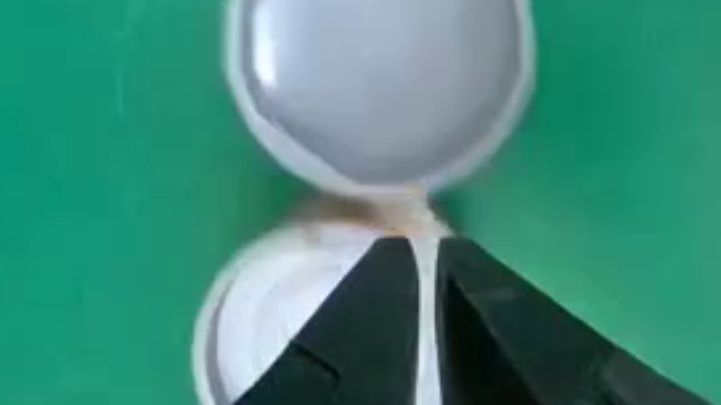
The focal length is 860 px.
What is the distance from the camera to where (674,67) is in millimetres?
244

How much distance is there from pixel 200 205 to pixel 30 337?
77 millimetres

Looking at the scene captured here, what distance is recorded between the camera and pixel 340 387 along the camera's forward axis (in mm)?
68

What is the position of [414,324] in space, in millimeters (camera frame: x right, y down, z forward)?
(5, 11, 83)

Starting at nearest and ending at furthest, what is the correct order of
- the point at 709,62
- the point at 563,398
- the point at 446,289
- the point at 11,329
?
the point at 563,398 → the point at 446,289 → the point at 709,62 → the point at 11,329

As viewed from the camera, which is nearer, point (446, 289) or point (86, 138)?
point (446, 289)

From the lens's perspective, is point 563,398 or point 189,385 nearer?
point 563,398

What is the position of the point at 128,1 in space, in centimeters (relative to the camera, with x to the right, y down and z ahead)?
(-7.3, -6.4, 26.8)

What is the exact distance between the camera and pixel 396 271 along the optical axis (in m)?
0.095

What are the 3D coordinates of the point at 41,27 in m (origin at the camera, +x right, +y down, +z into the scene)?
(-0.103, -0.057, 0.275)

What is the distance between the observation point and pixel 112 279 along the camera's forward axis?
285 mm

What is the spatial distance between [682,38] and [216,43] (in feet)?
0.454

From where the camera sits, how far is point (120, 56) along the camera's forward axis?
0.272 meters

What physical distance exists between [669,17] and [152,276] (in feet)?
0.584

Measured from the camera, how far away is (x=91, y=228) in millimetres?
284

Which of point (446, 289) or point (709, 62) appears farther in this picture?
point (709, 62)

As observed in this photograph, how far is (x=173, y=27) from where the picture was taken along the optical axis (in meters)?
0.267

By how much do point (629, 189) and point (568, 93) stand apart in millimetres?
33

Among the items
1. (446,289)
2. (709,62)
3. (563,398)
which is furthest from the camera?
(709,62)

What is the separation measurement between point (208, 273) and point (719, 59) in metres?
0.167

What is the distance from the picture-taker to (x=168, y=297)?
0.928 ft

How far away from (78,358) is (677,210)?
0.647 feet

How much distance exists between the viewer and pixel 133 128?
27.5 centimetres
